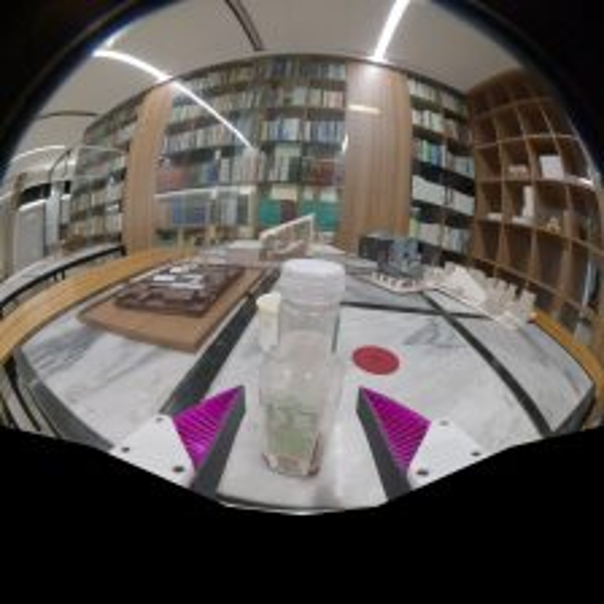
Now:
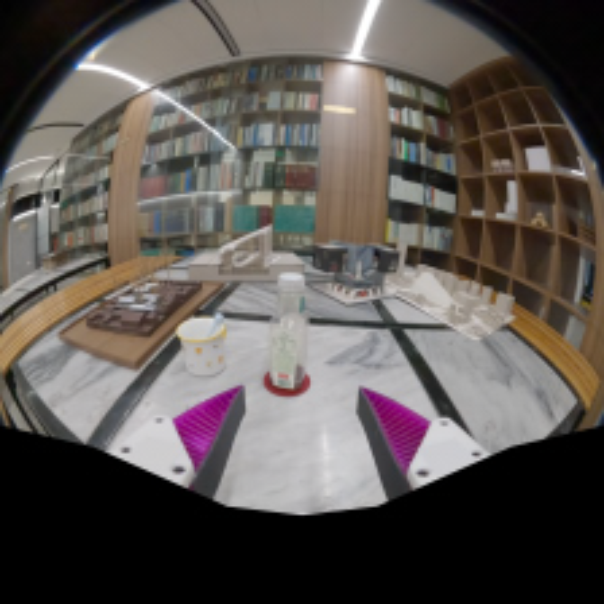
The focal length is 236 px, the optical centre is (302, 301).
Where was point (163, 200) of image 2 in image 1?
[182, 191]
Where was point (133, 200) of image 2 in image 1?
[151, 191]
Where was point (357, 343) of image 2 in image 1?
[421, 327]
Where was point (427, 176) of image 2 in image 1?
[444, 178]
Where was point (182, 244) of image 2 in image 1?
[201, 235]
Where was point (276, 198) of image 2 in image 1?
[300, 193]
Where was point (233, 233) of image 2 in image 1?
[256, 226]
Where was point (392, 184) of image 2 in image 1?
[414, 184]
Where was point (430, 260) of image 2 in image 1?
[448, 261]
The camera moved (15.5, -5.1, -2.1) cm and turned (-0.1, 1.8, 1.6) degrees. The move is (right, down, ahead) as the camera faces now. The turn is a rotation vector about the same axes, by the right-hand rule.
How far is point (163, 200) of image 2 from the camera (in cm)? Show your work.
Same point in image 1: (182, 191)
Lens distortion: too large to triangulate
Depth ≈ 231.8 cm
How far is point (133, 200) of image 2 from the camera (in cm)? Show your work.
Same point in image 1: (151, 191)
Lens distortion: too large to triangulate
Depth ≈ 230.0 cm
